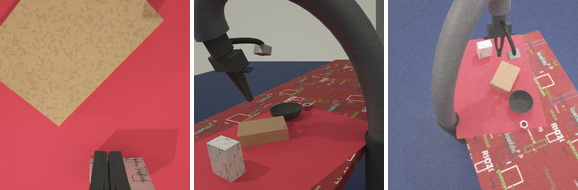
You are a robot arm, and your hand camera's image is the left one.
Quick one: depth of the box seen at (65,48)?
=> 0.188 m
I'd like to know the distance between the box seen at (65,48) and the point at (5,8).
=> 0.074 m
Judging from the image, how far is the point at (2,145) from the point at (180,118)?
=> 0.208 m
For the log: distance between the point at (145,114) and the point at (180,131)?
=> 0.048 m
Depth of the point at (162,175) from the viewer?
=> 0.285 m
